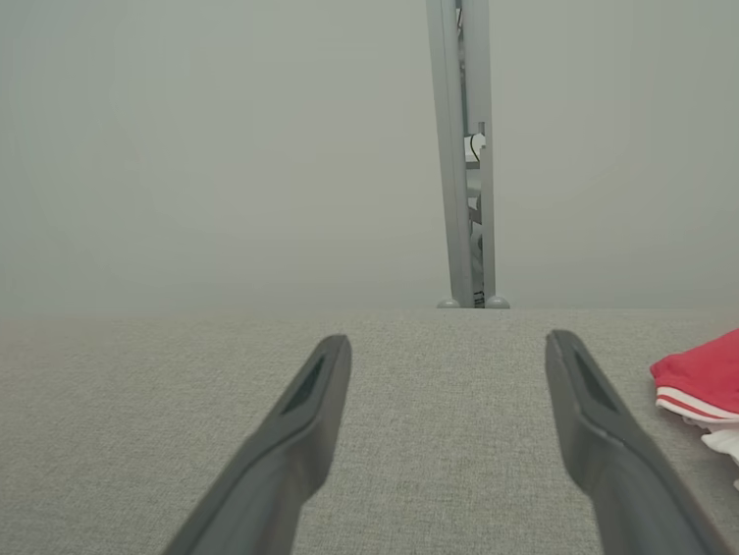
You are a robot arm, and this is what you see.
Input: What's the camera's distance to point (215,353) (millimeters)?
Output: Around 429 mm.
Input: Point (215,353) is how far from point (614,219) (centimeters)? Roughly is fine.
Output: Around 52 cm.
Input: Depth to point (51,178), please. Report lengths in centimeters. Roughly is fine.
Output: Around 84 cm.
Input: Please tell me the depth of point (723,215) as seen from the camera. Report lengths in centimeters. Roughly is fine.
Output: Around 57 cm.
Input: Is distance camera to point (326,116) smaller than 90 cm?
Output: Yes.
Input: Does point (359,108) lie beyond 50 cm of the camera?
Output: Yes.
